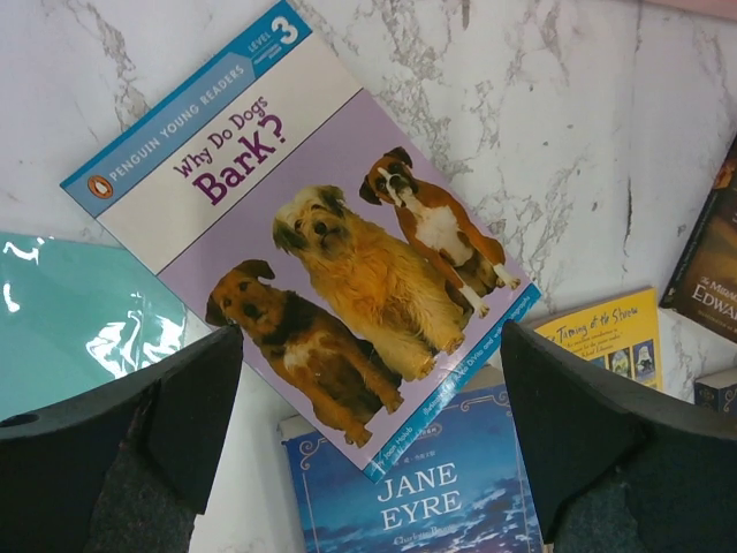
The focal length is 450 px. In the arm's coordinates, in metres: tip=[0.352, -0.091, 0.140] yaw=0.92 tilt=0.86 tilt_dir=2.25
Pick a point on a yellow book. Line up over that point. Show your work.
Yellow book: at (615, 333)
Spot straight below the gripper: (320, 302)
Error right in the picture: about 0.220 m
Error up in the picture: about -0.032 m
Picture right, in the arm's axes = (cos(yaw), sin(yaw)) = (cos(0.92), sin(0.92)) = (0.606, 0.796)
Picture up, in the arm's axes = (-sin(yaw), cos(yaw)) = (-0.796, 0.606)
Move = error right * picture right + error up * picture up = 0.220 * (0.606, 0.796) + (-0.032) * (-0.796, 0.606) = (0.159, 0.156) m
New position = tip + move = (0.352, -0.091) + (0.159, 0.156) = (0.511, 0.065) m
Length of the move = sqrt(0.159^2 + 0.156^2) = 0.223 m
Lined up before moving (within 0.02 m)? 0.223 >= 0.02, so no
